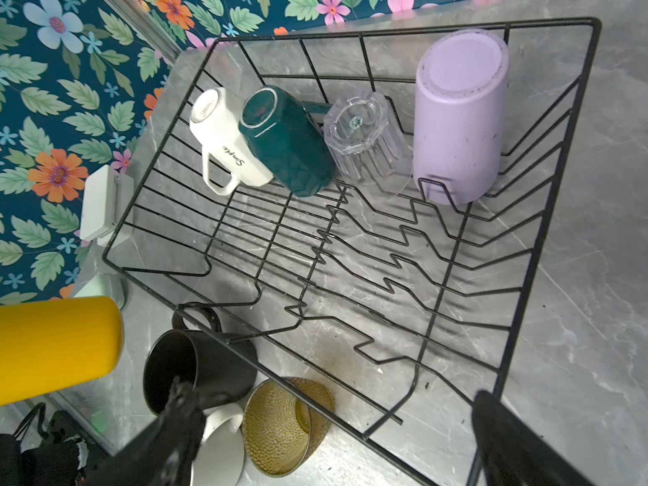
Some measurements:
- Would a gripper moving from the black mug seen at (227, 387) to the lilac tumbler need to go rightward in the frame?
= yes
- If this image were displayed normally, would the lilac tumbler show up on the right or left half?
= right
